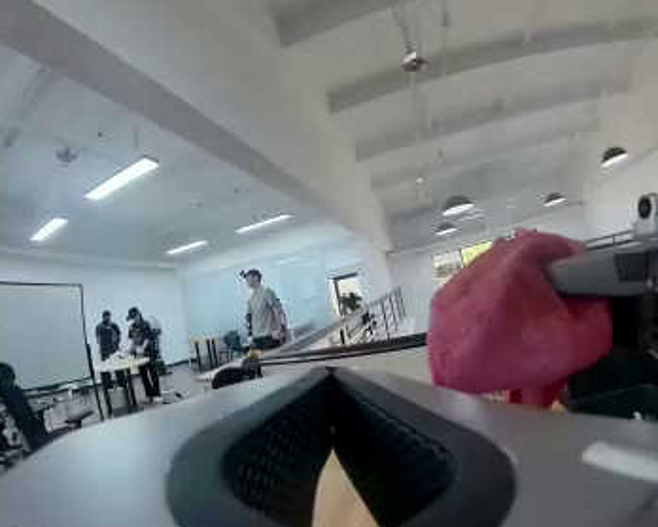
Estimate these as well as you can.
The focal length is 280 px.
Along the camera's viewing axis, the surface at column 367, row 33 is 2.5 meters out.
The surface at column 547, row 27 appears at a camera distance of 2.5 meters.
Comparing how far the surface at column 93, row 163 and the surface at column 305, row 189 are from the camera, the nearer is the surface at column 305, row 189.
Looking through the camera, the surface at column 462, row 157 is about 5.8 meters away.
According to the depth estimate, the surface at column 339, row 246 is 6.5 meters from the camera.
